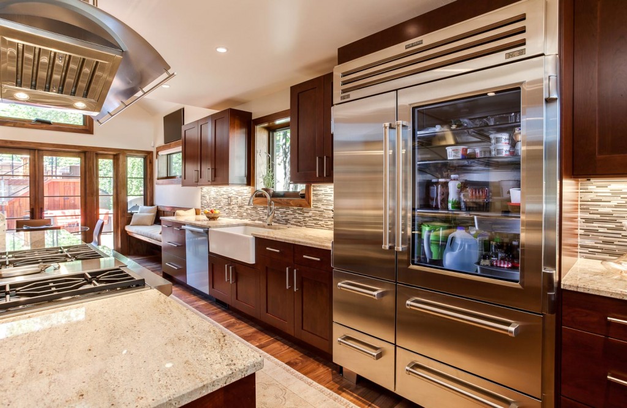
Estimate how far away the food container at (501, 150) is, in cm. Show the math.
Edges: (490, 149), (510, 149)
Real size ≈ 9.9 cm
Size in the image = 510 − 490 = 20 px
Focal length ≈ 330 px
Distance = focal length × real size ÷ size in the image = 330 × 9.9 ÷ 20 = 163.3 cm
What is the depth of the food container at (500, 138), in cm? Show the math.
Edges: (490, 139), (509, 139)
Real size ≈ 10.0 cm
Size in the image = 509 − 490 = 19 px
Distance = focal length × real size ÷ size in the image = 330 × 10.0 ÷ 19 = 173.7 cm
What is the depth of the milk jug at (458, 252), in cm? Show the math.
Edges: (460, 226), (460, 271)
Real size ≈ 24.9 cm
Size in the image = 271 − 226 = 45 px
Distance = focal length × real size ÷ size in the image = 330 × 24.9 ÷ 45 = 182.6 cm
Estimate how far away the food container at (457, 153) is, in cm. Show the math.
Edges: (446, 153), (467, 152)
Real size ≈ 11.7 cm
Size in the image = √((467 − 446)² + (153 − 152)²) = 21 px
Distance = focal length × real size ÷ size in the image = 330 × 11.7 ÷ 21 = 183.9 cm
